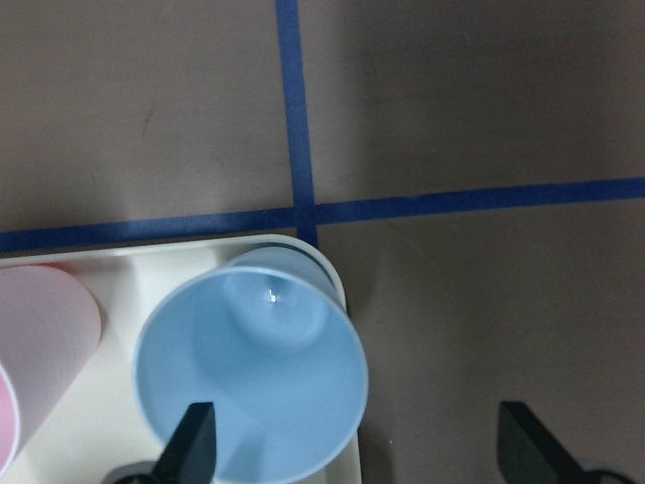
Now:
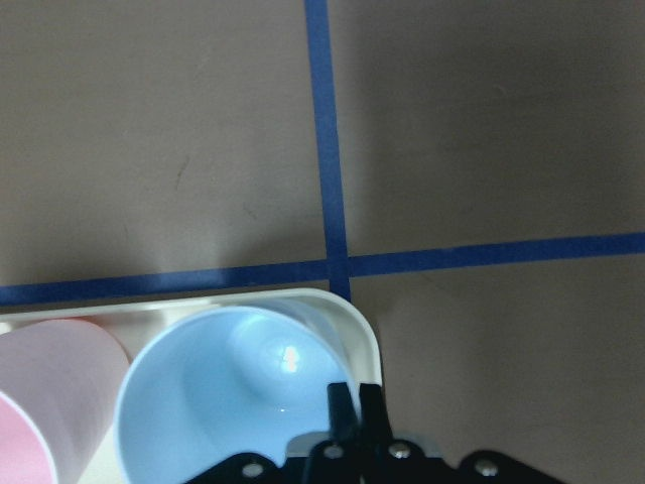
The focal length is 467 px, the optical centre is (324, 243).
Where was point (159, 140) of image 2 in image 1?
[126, 86]
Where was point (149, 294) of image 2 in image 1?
[118, 242]
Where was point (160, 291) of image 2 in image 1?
[129, 239]
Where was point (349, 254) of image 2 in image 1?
[316, 202]
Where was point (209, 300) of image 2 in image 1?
[178, 247]
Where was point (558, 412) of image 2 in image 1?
[520, 358]
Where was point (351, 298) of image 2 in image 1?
[318, 245]
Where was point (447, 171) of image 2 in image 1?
[413, 119]
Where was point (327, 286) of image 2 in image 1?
[294, 233]
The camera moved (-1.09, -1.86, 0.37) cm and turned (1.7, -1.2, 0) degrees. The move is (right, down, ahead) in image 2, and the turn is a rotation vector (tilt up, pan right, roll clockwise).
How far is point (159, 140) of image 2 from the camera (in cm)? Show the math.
Match in image 1: (126, 86)
Lens distortion: small
Without the rotation = (126, 86) rotated by (-1.7, 1.2, 0) degrees = (139, 103)
Shift in y = 103 - 140 = -37 px
Pixels from centre = 103 - 243 = -140 px
Depth = (focal length * move down - pixels from centre * move ahead) / shift = (467 * (-1.86) - (-140) * 0.37) / (-37) = (-868.62 - (-51.8)) / (-37) = -816.82 / (-37) = 22.1 cm
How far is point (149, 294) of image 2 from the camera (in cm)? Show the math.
Match in image 1: (118, 242)
Lens distortion: small
Without the rotation = (118, 242) rotated by (-1.7, 1.2, 0) degrees = (130, 256)
Shift in y = 256 - 294 = -38 px
Pixels from centre = 256 - 243 = 13 px
Depth = (focal length * move down - pixels from centre * move ahead) / shift = (467 * (-1.86) - 13 * 0.37) / (-38) = (-868.62 - 4.81) / (-38) = -873.43 / (-38) = 23.0 cm
